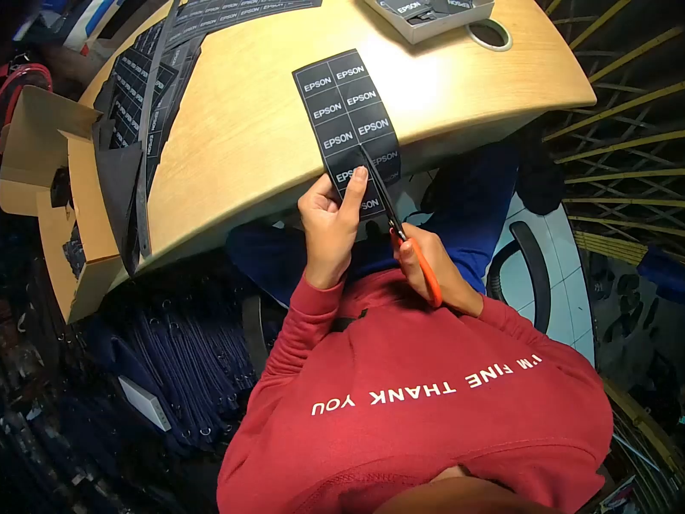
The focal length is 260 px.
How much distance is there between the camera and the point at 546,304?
0.413 m

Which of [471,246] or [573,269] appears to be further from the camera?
[573,269]

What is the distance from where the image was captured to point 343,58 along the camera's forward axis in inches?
9.67

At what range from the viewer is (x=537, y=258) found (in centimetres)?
41.4

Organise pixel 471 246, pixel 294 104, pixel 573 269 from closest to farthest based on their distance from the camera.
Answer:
1. pixel 294 104
2. pixel 471 246
3. pixel 573 269

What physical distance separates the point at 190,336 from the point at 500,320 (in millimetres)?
692

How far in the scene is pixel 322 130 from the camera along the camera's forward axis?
26.3 centimetres

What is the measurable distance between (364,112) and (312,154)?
0.238 ft

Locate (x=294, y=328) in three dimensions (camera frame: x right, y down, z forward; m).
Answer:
(-0.061, 0.090, 0.321)

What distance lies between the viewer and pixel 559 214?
84.9 centimetres

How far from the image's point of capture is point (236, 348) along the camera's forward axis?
69.7 cm

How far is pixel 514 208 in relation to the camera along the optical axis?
880 millimetres

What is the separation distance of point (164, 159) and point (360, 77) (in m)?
0.295

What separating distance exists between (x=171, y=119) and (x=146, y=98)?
0.099 metres

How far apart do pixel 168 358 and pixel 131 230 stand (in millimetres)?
363

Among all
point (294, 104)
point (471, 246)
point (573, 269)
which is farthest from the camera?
point (573, 269)

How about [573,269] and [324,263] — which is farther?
[573,269]

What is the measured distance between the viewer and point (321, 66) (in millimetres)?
251

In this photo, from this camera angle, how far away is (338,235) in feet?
0.883

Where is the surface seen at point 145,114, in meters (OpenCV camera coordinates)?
(-0.330, -0.236, 0.295)

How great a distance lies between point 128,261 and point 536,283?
72.1 centimetres

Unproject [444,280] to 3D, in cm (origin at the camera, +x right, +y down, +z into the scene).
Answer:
(12.1, 2.8, 29.5)
